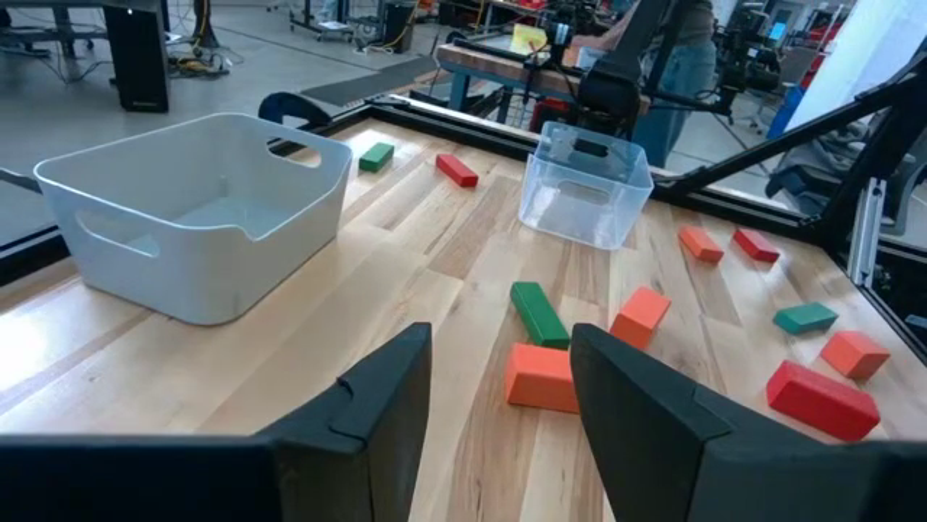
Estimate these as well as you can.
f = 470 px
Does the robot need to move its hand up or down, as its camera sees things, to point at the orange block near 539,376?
down
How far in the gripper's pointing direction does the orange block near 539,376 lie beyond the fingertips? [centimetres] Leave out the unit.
16.1
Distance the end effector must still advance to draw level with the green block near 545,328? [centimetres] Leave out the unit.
23.0
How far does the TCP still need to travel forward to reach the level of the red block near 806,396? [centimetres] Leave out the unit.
19.6
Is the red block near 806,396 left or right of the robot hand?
right
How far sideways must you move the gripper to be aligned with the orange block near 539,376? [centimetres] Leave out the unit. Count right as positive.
3.6
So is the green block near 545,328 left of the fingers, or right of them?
right
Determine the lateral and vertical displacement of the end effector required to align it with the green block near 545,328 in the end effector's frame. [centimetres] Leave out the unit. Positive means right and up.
[5.0, -11.5]
